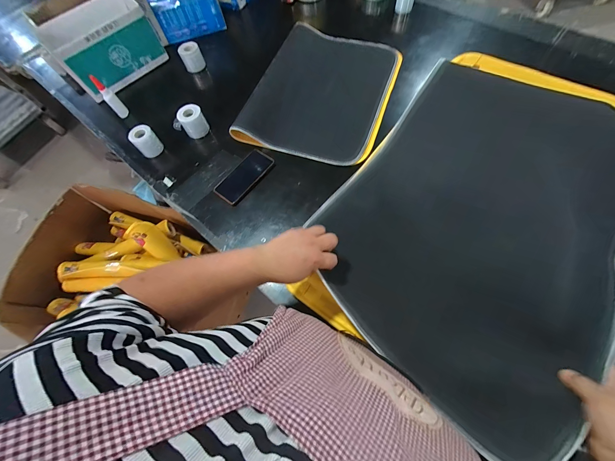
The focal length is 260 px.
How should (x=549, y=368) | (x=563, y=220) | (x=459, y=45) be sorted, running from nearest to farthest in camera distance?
1. (x=549, y=368)
2. (x=563, y=220)
3. (x=459, y=45)

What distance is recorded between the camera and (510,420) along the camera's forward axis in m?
0.381

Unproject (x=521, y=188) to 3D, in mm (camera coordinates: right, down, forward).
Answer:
(385, -75, 472)

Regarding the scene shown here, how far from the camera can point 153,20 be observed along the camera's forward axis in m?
0.854

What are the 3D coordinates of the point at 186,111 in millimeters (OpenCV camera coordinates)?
(-337, -332, 732)

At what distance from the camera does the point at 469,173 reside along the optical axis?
514mm

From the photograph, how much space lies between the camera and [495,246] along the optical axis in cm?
48.5

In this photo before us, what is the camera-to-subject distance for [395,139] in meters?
0.526

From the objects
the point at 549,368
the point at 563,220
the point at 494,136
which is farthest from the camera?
the point at 494,136

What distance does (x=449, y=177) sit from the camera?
0.527 metres

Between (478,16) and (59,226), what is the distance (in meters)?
1.761

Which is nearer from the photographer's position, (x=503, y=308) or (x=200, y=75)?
(x=503, y=308)

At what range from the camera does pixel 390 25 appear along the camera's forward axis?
3.292 feet

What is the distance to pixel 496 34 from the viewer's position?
867 mm

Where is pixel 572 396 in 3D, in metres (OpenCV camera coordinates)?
(0.361, 0.226, 0.358)

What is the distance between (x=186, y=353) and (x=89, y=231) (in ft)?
4.548

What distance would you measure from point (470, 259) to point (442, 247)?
5.2 cm

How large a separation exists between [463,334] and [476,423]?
0.133 metres

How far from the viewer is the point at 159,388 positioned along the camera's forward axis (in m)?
0.175

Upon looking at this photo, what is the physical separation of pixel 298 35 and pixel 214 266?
0.865m

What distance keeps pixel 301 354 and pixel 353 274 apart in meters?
0.306

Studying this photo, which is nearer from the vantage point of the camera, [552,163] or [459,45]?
[552,163]

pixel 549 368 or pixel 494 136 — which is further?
pixel 494 136
